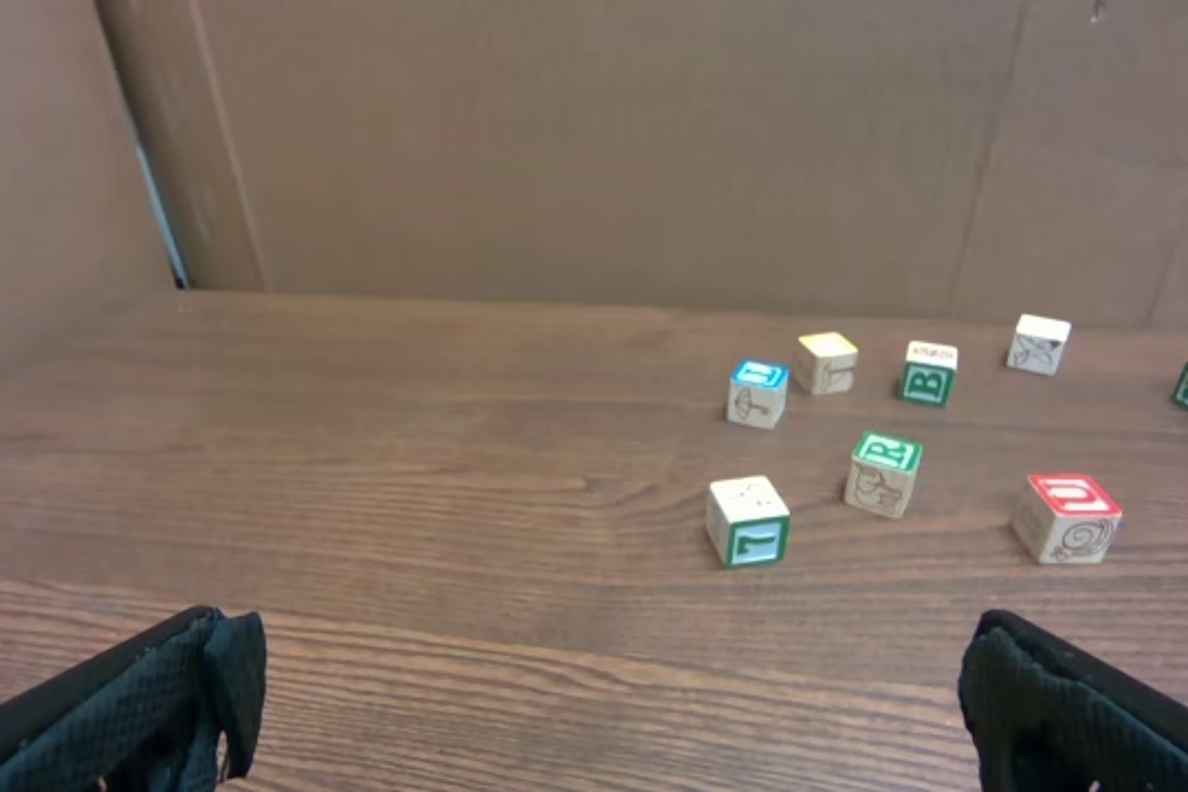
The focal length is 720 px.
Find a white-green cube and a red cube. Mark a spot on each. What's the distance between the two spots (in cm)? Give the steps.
White-green cube: pixel (749, 522), depth ≈ 33.3 cm
Red cube: pixel (1068, 518), depth ≈ 32.6 cm
Gap in the image plane ≈ 14.6 cm
Depth gap = 33.3 − 32.6 = 0.7 cm
Straight-line distance = √(gap in the image plane² + depth gap²) = √(14.6² + 0.7²) = 14.6 cm
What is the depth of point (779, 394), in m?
0.441
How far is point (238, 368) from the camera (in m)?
0.553
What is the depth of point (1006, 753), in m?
0.085
